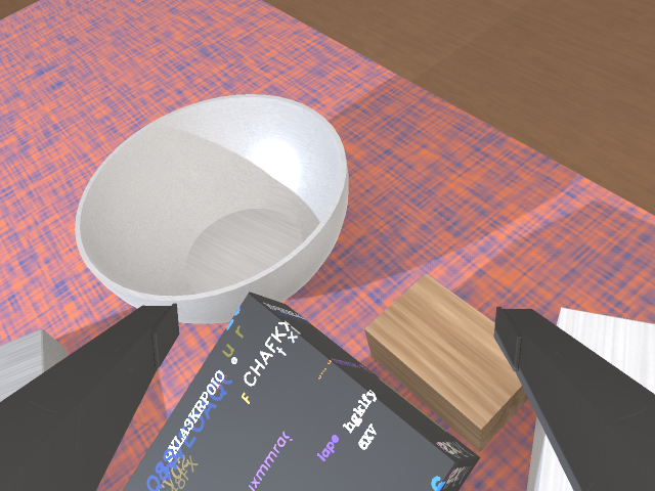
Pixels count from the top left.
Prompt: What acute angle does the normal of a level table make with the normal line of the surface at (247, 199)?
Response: approximately 41°

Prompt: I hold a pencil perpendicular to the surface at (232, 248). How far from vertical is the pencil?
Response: approximately 0°

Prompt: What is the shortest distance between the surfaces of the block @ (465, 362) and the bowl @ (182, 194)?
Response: approximately 26 millimeters

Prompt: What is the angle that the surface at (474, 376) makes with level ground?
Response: approximately 0°

